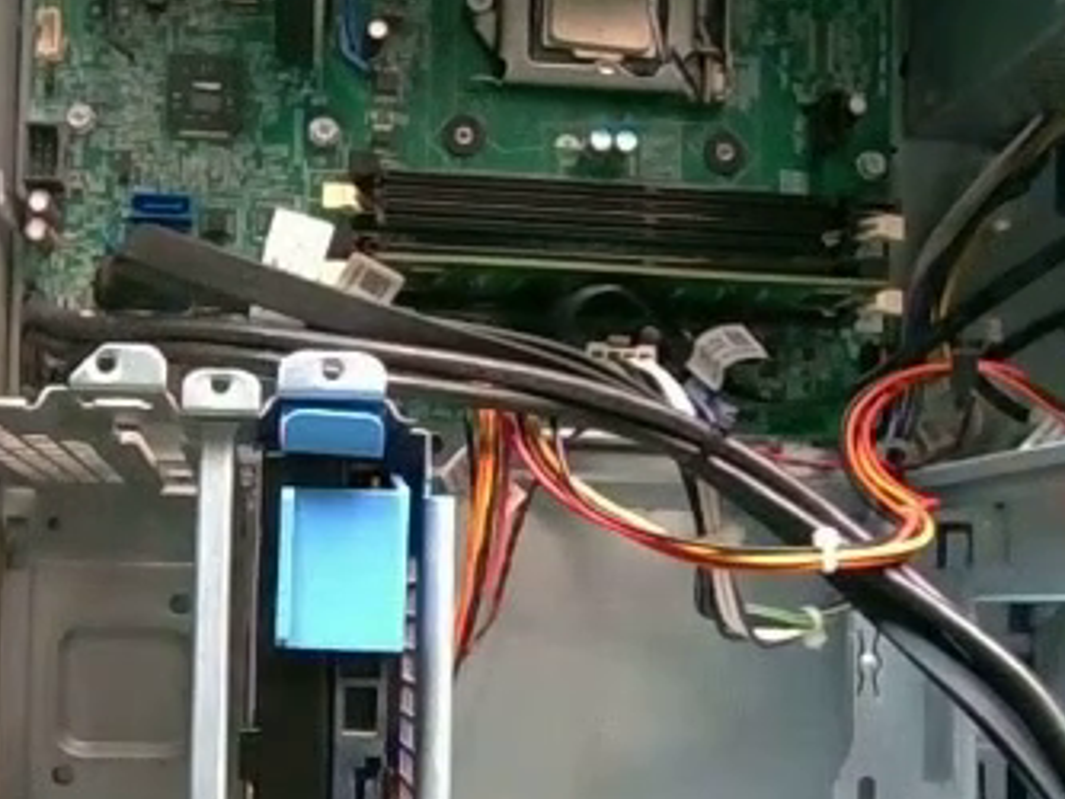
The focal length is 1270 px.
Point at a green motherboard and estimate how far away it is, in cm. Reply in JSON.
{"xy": [590, 52], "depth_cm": 34.7}
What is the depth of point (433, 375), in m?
0.278
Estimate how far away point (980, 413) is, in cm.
34.9
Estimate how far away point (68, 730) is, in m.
0.350
